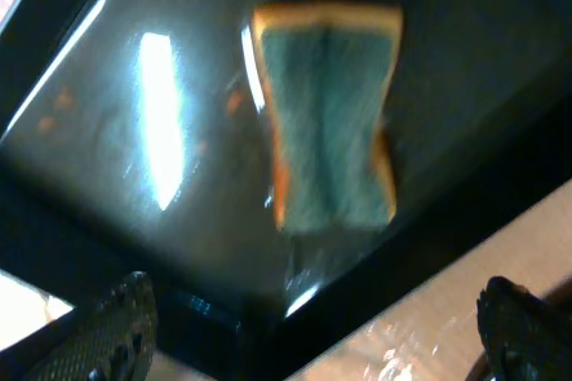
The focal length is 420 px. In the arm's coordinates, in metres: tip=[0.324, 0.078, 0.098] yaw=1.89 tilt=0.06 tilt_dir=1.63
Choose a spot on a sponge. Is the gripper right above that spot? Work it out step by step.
Sponge: pixel (324, 43)
Spot straight below the gripper: (305, 148)
Offset right in the image ≈ 0.006 m
Offset up in the image ≈ 0.040 m
Image right, in the arm's axes = (cos(yaw), sin(yaw)) = (cos(1.89), sin(1.89)) = (-0.314, 0.949)
Image up, in the arm's axes = (-sin(yaw), cos(yaw)) = (-0.949, -0.314)
Move = offset right × image right + offset up × image up = 0.006 × (-0.314, 0.949) + 0.040 × (-0.949, -0.314) = (-0.040, -0.007) m
New position = tip + move = (0.324, 0.078) + (-0.040, -0.007) = (0.284, 0.071) m
Length of the move = √((-0.040)² + (-0.007)²) = 0.041 m
Lined up (within 0.02 m)? 0.041 ≥ 0.02, so no
